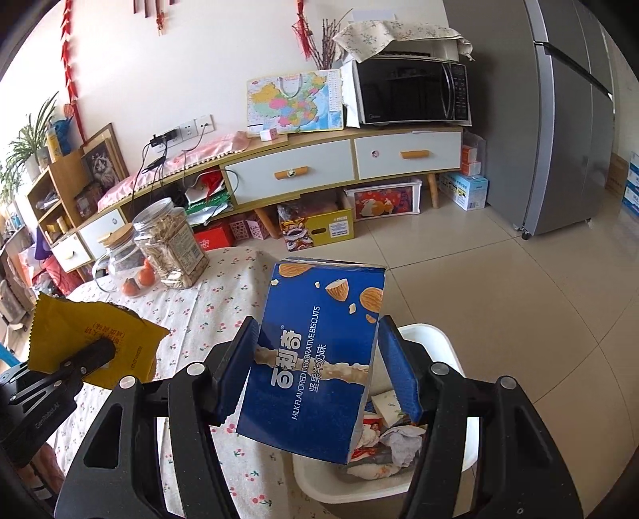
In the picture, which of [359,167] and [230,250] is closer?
[230,250]

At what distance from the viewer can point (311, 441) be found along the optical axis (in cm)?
8.6

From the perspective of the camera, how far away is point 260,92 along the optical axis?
0.861 m

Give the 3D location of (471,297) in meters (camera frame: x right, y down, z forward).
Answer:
(0.461, 0.111, 0.645)

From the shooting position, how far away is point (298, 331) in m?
0.108

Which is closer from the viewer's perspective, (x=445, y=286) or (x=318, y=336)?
(x=318, y=336)

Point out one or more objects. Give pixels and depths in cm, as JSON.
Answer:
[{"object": "blue biscuit box", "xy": [319, 351], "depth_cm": 10.2}, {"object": "bin", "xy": [447, 347], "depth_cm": 28.9}]

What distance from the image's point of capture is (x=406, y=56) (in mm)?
582

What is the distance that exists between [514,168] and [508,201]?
0.526 ft

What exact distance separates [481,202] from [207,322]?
47.41 inches

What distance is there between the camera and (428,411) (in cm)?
5.9

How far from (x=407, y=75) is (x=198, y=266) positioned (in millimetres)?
858

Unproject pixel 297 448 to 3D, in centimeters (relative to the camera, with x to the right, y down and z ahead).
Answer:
(-1.0, 8.3, 8.5)

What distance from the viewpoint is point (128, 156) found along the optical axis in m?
0.921

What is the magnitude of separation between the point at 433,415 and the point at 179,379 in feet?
0.264

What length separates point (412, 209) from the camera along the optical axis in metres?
1.038

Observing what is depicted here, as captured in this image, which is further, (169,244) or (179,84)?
(179,84)

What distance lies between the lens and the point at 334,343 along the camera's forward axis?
0.336 ft
